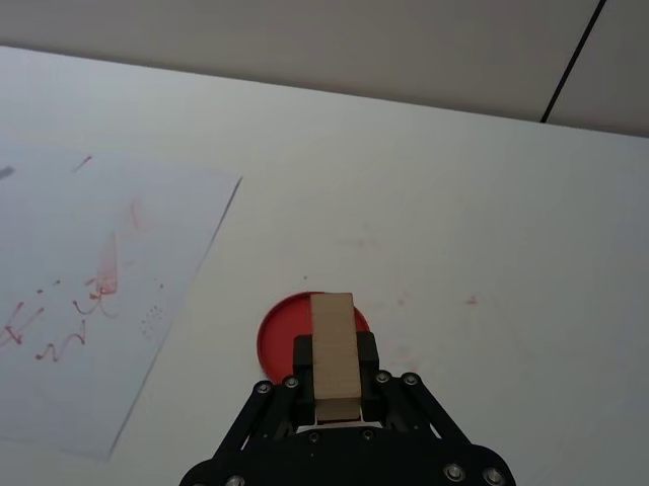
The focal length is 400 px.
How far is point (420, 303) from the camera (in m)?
0.258
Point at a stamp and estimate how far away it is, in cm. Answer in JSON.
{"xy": [335, 334], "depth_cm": 15.5}
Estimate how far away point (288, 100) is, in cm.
37.6
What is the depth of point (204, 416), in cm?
20.9
